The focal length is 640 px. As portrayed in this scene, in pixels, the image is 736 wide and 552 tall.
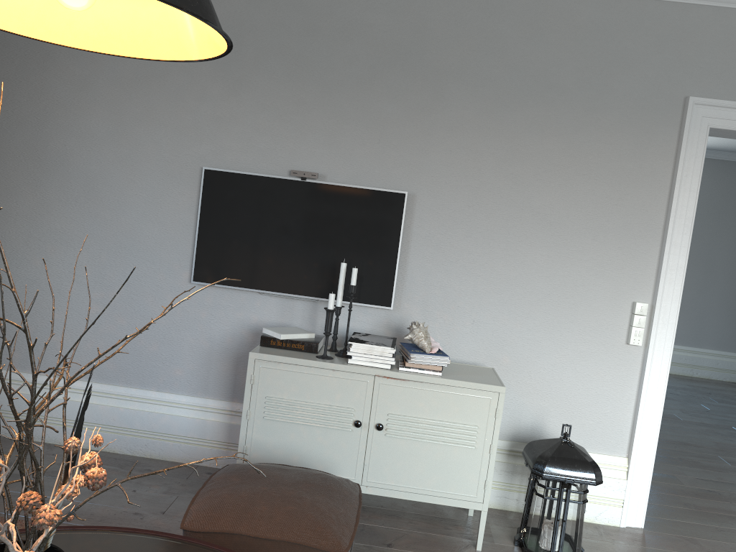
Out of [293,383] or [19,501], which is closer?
[19,501]

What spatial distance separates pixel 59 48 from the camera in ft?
10.9

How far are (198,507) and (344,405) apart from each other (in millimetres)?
896

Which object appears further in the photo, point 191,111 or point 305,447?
point 191,111

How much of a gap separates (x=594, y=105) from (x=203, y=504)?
2.56 meters

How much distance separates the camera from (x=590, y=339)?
3271 mm

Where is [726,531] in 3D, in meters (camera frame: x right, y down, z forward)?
(1.91, 1.38, 3.40)

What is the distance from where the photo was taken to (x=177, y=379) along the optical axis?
3418 mm

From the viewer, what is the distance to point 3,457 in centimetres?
106

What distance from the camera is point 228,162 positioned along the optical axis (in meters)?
3.32

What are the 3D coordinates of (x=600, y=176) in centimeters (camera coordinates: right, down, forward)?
(117, -48, 321)

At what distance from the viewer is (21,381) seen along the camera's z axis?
136 inches

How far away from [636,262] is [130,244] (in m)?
2.63

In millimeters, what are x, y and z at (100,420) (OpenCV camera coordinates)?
(-1436, 795, 3417)

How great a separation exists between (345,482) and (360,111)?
183cm

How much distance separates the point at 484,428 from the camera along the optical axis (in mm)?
2812

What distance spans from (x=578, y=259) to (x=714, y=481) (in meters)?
2.06

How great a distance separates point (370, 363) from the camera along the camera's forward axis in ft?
9.40

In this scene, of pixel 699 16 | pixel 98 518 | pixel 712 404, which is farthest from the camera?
pixel 712 404

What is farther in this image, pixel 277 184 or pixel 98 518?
pixel 277 184

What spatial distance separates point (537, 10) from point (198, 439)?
2813 mm

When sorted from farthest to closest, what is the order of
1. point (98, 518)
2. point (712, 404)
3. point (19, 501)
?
1. point (712, 404)
2. point (98, 518)
3. point (19, 501)

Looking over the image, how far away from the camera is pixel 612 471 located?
3290 mm
